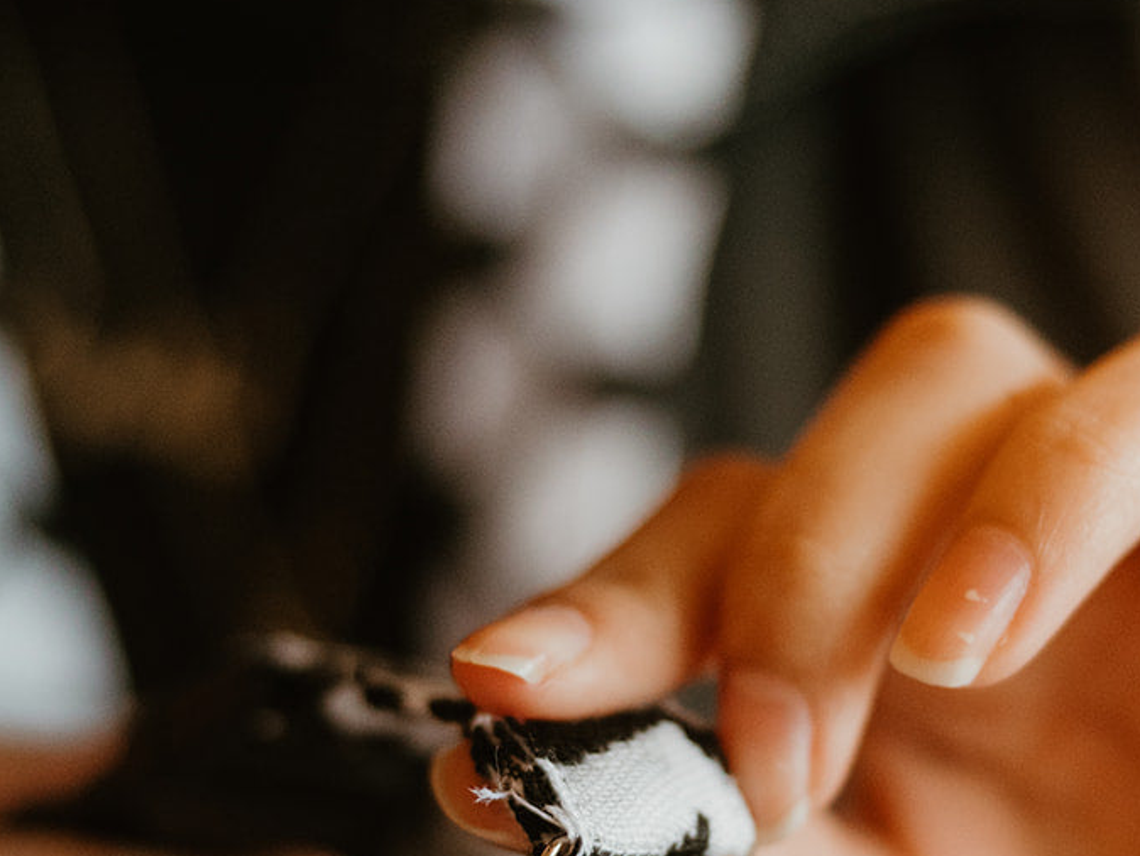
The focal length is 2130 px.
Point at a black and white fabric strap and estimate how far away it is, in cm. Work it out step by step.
Location: (388, 750)
Edges: (132, 740), (739, 794)
Size in pixels = sqrt((739 - 132)**2 + (794 - 740)**2) = 609 px
Real size ~ 7.2 cm
Distance = focal length * real size / size in pixels = 2130 * 7.2 / 609 = 25.2 cm
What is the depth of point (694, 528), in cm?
25.8
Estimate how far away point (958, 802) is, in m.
0.304
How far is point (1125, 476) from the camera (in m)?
0.235
